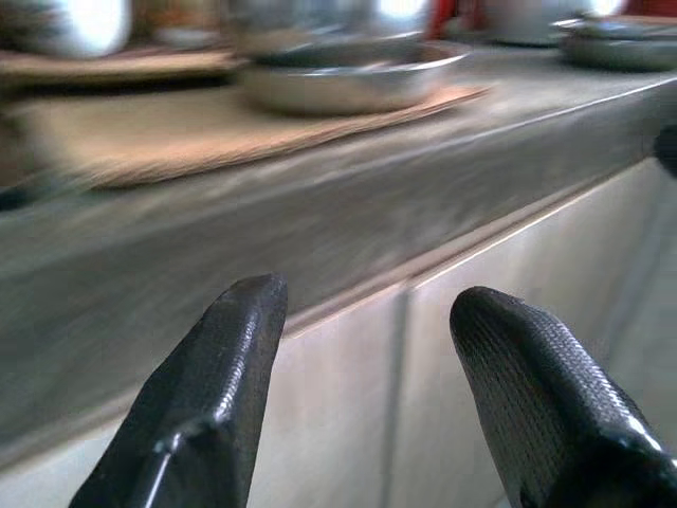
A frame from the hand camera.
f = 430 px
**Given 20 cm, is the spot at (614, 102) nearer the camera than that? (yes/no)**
no

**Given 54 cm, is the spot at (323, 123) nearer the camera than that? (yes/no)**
yes

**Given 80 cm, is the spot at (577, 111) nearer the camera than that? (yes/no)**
yes

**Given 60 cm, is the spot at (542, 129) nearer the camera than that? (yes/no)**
yes

